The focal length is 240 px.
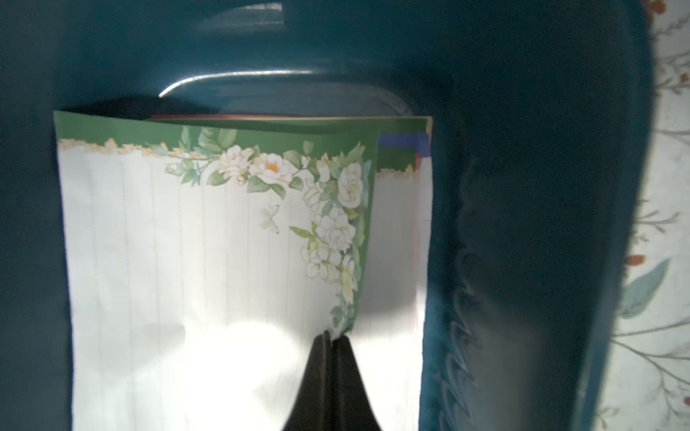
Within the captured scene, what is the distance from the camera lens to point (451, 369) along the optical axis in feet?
0.35

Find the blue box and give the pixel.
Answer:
[522, 111]

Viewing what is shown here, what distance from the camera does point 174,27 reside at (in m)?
0.08

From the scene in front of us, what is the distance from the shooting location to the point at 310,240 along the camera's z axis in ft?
0.32

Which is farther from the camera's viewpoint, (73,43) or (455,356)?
(455,356)

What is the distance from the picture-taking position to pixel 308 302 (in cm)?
10.1

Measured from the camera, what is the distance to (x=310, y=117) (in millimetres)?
99

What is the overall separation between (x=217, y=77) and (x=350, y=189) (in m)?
0.07

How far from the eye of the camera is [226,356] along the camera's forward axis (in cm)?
10.4

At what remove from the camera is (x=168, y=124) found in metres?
0.09

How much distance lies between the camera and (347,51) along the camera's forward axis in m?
0.09

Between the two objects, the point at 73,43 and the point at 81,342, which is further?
the point at 81,342

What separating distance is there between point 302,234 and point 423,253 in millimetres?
55

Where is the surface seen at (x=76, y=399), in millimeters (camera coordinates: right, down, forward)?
(-105, 72, 98)

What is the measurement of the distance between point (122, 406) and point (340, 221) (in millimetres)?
116

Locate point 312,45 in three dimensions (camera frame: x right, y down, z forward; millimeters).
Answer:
(-8, -57, 89)

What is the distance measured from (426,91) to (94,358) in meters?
0.17
